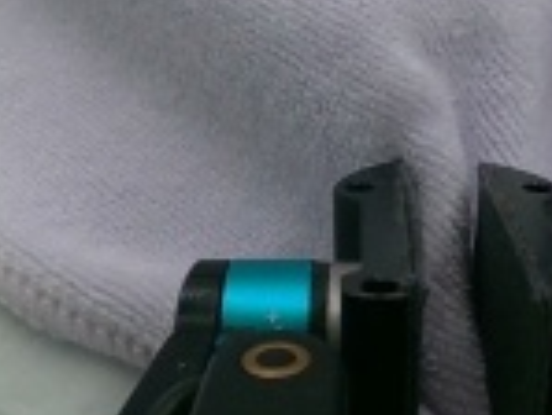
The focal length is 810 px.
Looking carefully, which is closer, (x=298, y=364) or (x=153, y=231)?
(x=298, y=364)

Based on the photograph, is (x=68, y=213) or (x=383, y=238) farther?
(x=68, y=213)

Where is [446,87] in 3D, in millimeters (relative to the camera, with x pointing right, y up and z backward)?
(24, 17, -110)

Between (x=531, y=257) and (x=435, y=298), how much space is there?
18 mm

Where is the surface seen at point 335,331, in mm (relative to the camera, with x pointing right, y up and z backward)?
(6, -12, -81)

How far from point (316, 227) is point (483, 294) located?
2.4cm

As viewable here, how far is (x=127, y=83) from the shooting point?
0.388 ft

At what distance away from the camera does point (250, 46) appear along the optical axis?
109mm

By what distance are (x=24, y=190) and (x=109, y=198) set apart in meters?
0.010

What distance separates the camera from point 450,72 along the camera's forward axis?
11.2 centimetres

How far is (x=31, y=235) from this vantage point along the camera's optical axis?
0.344ft

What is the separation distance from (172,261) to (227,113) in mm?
24

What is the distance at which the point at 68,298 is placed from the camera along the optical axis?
107 millimetres

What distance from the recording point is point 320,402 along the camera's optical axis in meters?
0.066

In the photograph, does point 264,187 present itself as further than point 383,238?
Yes

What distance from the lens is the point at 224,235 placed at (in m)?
0.106

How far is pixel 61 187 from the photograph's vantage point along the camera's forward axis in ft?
0.354

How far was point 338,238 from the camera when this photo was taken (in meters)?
0.094

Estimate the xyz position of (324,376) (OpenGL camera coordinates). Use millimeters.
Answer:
(4, -14, -69)

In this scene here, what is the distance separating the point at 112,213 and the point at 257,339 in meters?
0.038
